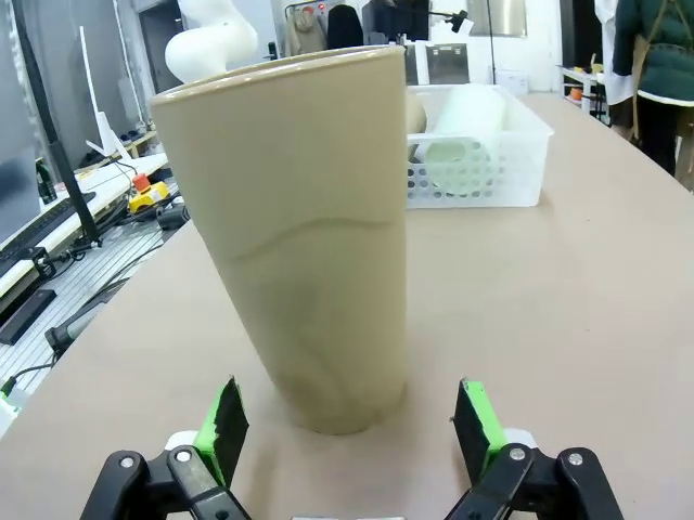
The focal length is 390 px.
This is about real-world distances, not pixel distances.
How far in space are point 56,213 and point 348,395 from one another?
99.2 centimetres

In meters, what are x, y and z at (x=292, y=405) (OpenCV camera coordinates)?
(-0.026, 0.060, 0.174)

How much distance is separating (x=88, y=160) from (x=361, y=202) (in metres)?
3.123

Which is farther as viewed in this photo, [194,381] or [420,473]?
[194,381]

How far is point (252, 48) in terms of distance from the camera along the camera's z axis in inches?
30.99

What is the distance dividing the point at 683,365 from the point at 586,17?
13.163 ft

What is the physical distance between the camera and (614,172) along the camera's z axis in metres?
0.390

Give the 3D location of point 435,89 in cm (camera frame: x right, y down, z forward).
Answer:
(12.5, -26.8, 51.9)

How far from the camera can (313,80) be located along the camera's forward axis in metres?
0.087

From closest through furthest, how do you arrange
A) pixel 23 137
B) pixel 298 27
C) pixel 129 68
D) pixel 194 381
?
pixel 194 381 → pixel 23 137 → pixel 129 68 → pixel 298 27

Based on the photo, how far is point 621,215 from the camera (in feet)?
1.011

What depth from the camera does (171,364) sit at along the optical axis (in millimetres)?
233

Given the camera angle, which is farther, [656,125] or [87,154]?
[87,154]

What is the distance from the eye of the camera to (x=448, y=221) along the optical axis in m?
0.337

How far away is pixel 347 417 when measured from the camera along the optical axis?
0.169m

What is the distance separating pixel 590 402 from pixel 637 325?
7.4 cm

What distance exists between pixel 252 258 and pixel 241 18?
2.848ft

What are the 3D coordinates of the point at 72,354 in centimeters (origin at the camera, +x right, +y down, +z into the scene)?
(-21.5, 6.2, 25.1)

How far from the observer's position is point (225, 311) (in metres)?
0.273

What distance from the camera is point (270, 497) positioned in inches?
6.07

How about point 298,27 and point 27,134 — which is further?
point 298,27

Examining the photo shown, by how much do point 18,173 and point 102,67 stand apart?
7.619 feet

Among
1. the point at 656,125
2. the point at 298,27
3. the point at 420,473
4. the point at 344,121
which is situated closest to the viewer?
the point at 344,121
